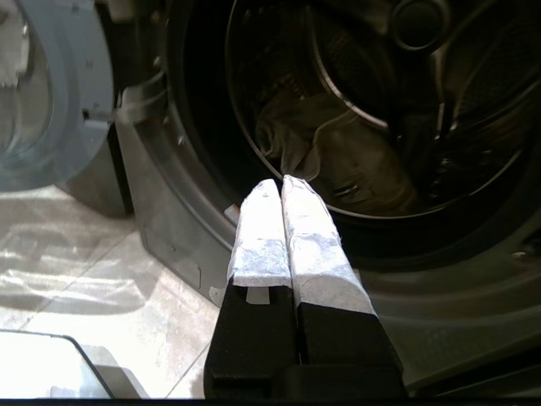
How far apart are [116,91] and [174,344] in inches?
22.55

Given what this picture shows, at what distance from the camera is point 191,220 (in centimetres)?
64.2

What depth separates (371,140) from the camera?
611 millimetres

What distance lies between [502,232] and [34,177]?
648mm

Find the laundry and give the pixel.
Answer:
(333,151)

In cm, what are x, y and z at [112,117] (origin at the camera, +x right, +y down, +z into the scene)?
(-21.3, -11.6, 48.1)

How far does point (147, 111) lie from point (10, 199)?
2.242 ft

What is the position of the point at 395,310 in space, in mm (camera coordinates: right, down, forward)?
(178, 154, 528)

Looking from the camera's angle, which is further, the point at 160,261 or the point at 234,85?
the point at 160,261

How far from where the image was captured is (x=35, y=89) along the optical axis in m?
0.43

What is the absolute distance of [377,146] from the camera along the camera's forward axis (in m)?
0.61

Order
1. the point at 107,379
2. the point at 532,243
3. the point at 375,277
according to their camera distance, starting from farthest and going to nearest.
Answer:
the point at 107,379
the point at 375,277
the point at 532,243

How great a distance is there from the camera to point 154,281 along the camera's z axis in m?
0.87

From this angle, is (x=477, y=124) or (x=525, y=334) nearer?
(x=525, y=334)

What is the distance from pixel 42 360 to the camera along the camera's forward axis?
0.52 meters

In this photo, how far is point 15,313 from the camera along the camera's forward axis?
0.77 meters

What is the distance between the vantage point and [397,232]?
1.776 ft

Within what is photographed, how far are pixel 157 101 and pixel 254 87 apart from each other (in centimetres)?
19.5
